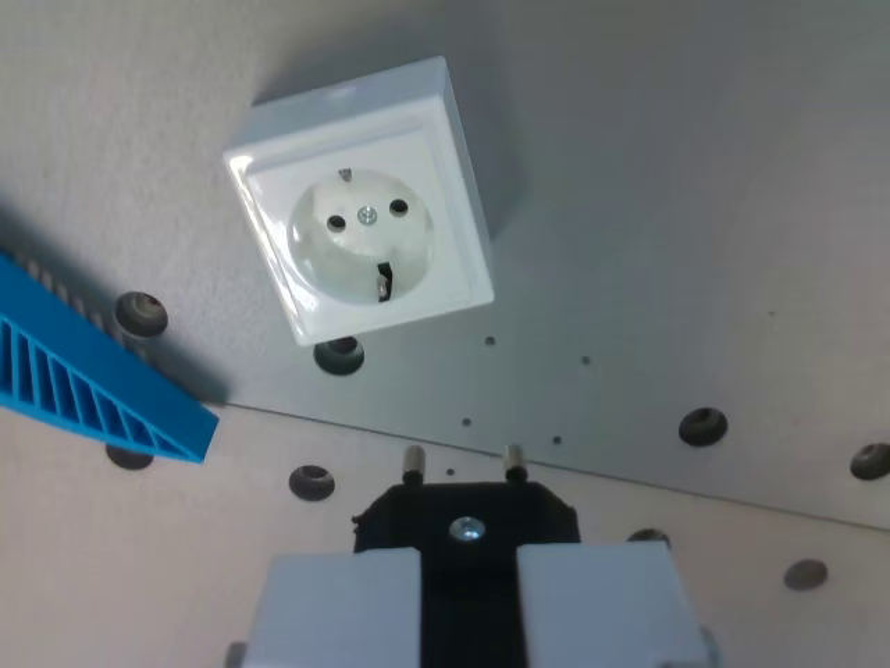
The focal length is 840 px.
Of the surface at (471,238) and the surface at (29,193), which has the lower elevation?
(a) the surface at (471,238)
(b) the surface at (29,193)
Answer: b
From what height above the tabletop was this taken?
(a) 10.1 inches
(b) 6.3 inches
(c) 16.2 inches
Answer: a
